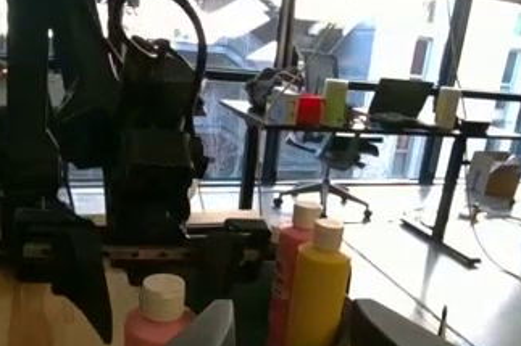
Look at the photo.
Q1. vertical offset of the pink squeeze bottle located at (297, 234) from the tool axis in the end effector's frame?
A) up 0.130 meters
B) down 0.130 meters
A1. B) down 0.130 meters

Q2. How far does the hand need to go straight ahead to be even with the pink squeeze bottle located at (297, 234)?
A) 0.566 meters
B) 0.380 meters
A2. B) 0.380 meters

